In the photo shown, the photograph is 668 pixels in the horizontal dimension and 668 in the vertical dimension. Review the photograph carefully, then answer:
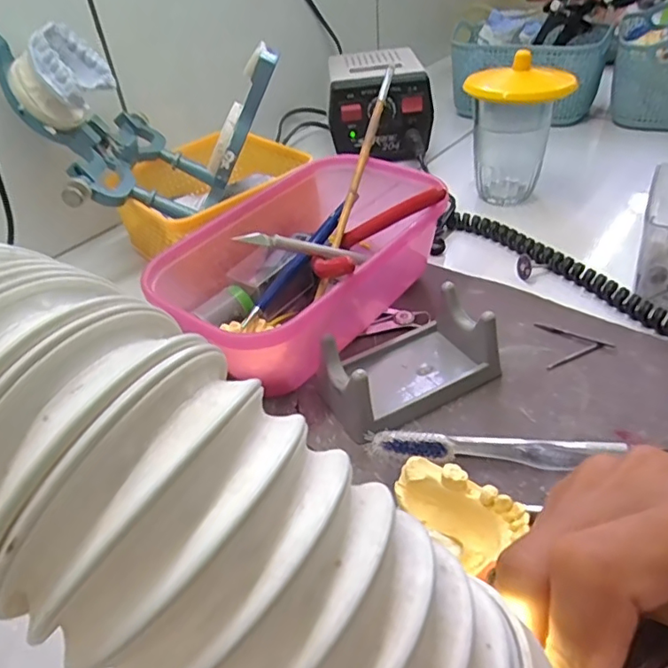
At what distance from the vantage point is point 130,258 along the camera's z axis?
487 millimetres

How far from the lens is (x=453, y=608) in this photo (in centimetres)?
10.3

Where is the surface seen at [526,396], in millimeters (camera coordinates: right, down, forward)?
(107, 35, 309)

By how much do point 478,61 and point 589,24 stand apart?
12.1cm

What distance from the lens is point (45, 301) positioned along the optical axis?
3.84 inches

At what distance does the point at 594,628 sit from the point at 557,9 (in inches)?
24.67

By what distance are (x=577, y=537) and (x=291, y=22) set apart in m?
0.645

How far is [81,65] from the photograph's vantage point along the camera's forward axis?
40.4 cm

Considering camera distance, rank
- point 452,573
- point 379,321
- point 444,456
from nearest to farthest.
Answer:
point 452,573, point 444,456, point 379,321

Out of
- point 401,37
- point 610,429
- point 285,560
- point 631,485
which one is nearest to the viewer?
point 285,560

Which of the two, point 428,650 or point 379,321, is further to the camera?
point 379,321

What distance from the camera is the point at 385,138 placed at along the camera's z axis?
22.19 inches

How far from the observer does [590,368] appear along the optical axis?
32.0 cm

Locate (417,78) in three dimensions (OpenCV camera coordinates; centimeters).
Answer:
(7.9, -24.2, 52.5)

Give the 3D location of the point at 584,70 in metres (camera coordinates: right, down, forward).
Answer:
(0.262, -0.276, 0.581)

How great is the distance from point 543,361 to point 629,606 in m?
0.218

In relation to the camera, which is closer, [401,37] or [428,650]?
[428,650]

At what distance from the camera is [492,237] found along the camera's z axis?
441mm

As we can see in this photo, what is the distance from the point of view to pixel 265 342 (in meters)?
0.281

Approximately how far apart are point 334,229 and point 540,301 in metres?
0.147

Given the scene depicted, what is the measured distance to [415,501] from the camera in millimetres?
238

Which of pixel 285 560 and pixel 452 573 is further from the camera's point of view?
pixel 452 573

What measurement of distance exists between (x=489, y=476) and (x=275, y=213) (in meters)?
0.237
